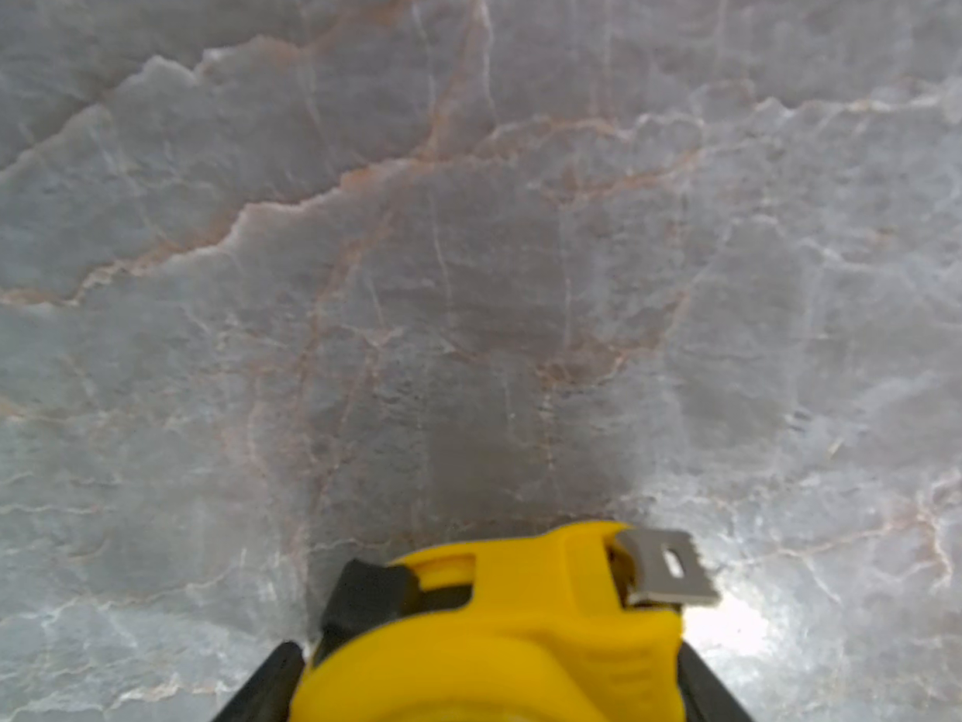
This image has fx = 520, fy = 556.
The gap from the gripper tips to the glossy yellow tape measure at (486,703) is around 3.5 cm.
